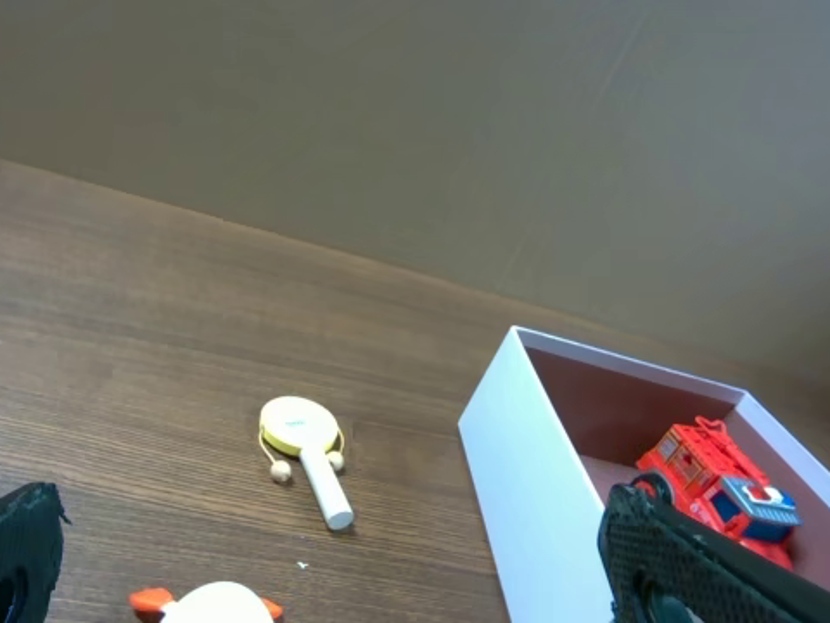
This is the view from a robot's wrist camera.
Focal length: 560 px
- sideways move to the box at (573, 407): Right: 0.168 m
- fingers to the box forward along the gripper's pointing direction: 0.258 m
